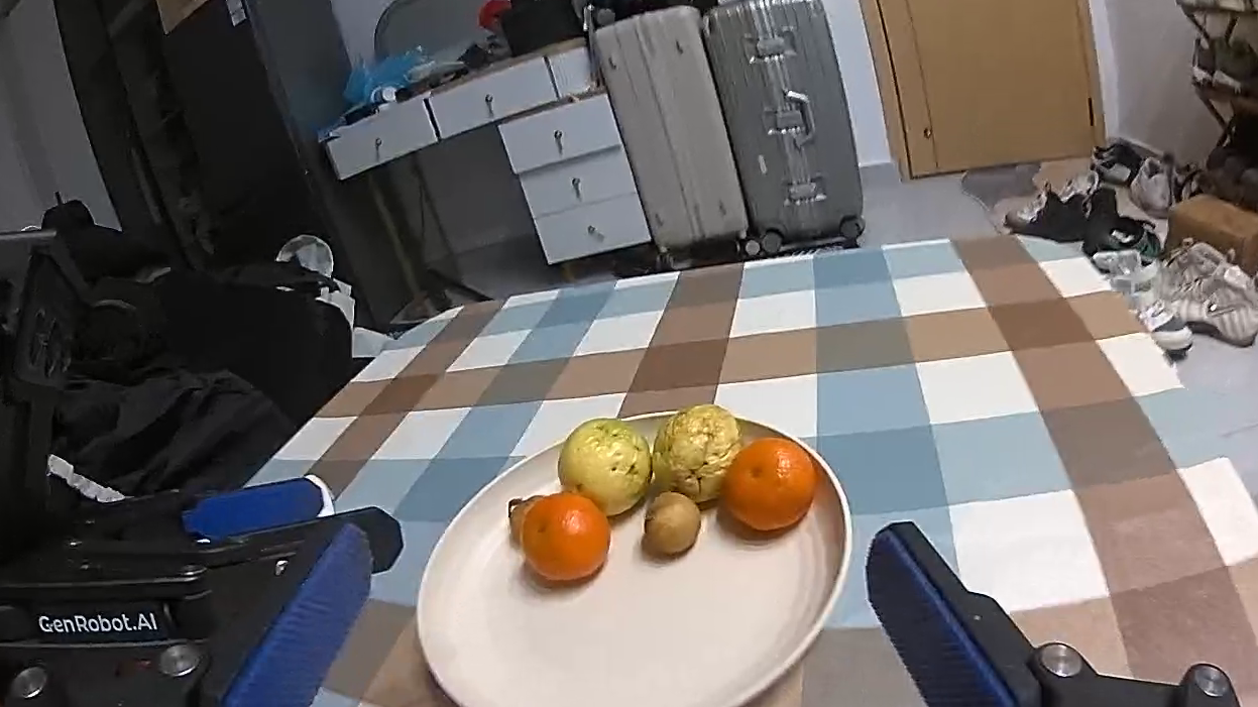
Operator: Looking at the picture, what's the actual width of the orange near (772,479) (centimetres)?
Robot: 4.2
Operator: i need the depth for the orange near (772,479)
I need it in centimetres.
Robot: 27.2
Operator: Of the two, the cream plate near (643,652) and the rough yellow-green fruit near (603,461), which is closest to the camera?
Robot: cream plate
